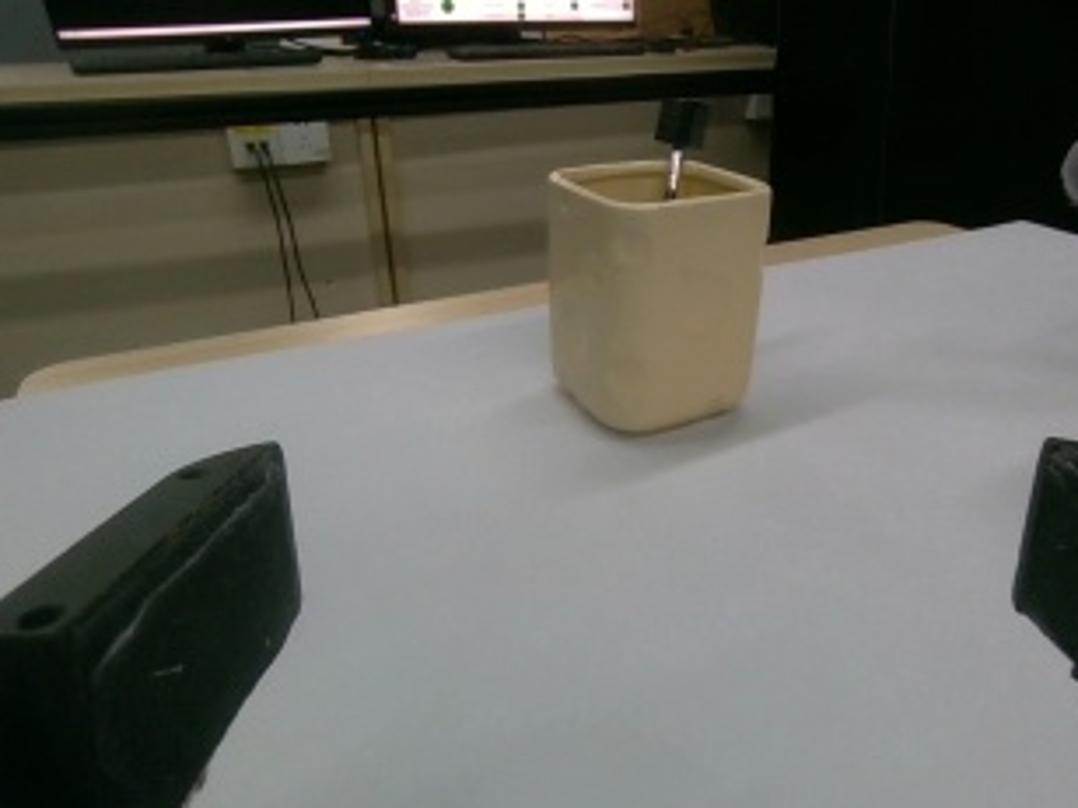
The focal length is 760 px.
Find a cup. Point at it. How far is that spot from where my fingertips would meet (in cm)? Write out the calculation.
Where the fingertips would meet: at (643, 470), depth ≈ 11.4 cm
Cup: at (659, 288), depth ≈ 31.6 cm
Ahead = object depth − fingertip depth = 31.6 − 11.4 = 20.2 cm
Right of the fingertips ≈ 2.4 cm
Down from the fingertips ≈ -6.2 cm
Straight-line distance = √(ahead² + right² + down²) = √(20.2² + 2.4² + (-6.2)²) = 21.3 cm
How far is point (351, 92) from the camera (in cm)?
105.9
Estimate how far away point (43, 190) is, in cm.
121.0
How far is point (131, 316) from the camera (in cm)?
134.6
